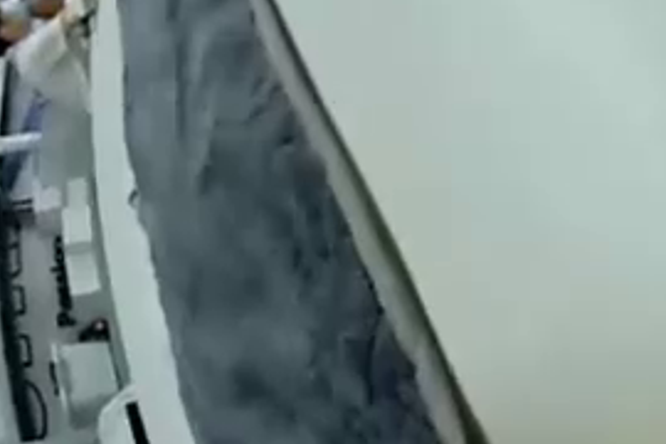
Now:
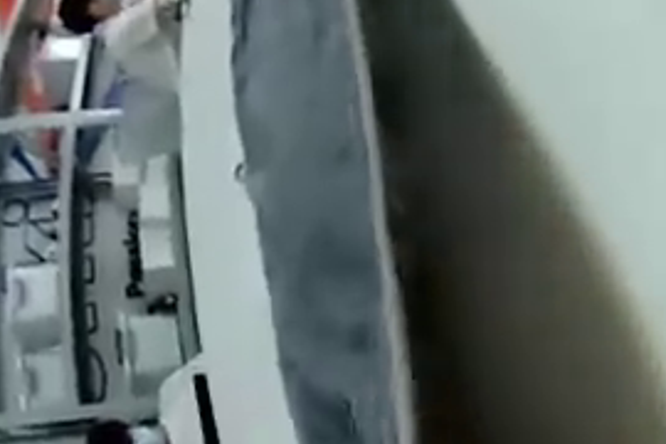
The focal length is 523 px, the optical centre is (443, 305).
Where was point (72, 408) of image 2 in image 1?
out of view
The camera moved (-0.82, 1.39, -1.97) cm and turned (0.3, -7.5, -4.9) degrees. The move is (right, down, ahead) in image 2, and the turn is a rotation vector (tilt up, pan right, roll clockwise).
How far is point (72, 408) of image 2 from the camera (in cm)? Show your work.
In image 1: out of view, so can't triangulate
Depth by eye ≈ 214.2 cm
